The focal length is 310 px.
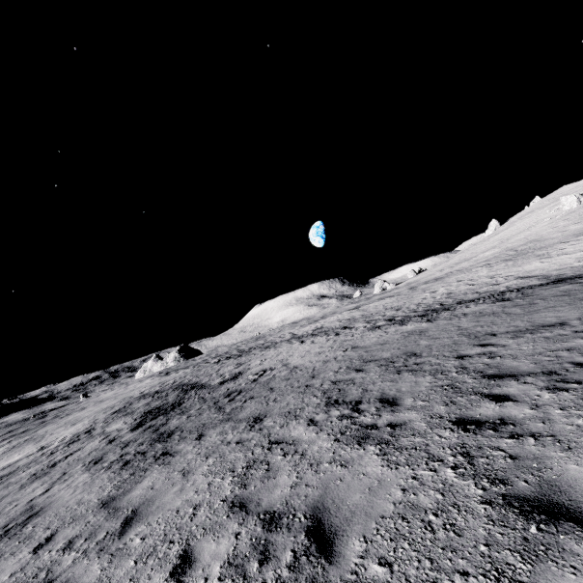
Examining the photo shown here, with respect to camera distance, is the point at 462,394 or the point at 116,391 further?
the point at 116,391

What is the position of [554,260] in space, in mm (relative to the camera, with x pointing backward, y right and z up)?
(-23259, 20117, 2326)

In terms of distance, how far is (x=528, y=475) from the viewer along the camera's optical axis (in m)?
3.63

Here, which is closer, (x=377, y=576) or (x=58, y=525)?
(x=377, y=576)

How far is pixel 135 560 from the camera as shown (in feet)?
15.1

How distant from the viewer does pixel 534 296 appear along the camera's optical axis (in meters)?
14.1

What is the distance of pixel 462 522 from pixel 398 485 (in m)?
1.04

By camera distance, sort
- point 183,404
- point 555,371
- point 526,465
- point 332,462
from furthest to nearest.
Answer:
point 183,404, point 555,371, point 332,462, point 526,465

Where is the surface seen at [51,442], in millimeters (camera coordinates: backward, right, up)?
(-18967, -14512, -9211)

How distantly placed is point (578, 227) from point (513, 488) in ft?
139

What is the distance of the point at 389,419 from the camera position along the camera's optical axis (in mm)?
6416

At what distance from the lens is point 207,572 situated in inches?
152

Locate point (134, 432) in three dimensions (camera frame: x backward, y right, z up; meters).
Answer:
(-13.66, -6.86, -6.24)

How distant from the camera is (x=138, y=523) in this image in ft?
18.5

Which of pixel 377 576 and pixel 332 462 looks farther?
pixel 332 462

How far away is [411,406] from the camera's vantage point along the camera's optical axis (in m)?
6.66

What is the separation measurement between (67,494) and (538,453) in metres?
10.9

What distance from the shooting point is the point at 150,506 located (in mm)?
6166

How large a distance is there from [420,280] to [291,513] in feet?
211

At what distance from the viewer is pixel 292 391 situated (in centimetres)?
1156

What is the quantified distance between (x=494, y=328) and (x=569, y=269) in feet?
40.5

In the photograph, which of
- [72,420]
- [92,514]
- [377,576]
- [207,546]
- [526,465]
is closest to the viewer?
[377,576]

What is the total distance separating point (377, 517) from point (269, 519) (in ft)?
5.30
